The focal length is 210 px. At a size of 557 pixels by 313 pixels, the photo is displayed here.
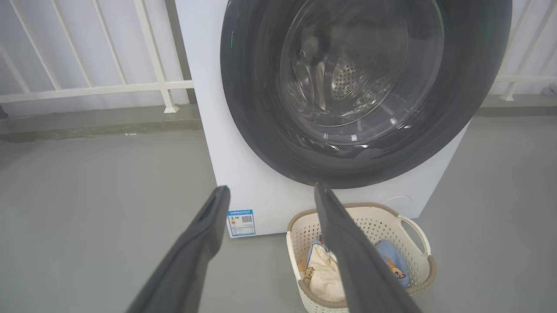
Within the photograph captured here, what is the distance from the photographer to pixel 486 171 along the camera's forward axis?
2.780ft

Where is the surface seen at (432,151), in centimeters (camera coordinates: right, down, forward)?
(31.8, -0.2, 44.2)

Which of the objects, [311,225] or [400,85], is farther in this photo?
[311,225]

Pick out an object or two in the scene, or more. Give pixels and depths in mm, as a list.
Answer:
- white railing (87, 88): 1013 mm

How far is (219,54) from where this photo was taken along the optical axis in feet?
1.10

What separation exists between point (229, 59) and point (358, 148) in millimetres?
306

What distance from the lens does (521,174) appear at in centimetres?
83.0

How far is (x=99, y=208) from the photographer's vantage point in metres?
0.70

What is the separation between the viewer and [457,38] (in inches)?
13.49

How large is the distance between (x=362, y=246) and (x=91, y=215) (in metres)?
0.88

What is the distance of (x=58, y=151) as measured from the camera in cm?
100.7

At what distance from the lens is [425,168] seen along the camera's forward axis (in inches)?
20.93

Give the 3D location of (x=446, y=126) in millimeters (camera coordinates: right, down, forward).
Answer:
(328, -51, 415)

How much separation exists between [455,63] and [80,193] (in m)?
1.12

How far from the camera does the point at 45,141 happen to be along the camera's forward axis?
1.09 meters

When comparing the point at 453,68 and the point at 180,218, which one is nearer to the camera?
the point at 453,68

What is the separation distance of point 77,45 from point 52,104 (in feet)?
1.36

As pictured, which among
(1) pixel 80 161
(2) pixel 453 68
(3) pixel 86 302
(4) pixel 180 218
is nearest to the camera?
(2) pixel 453 68
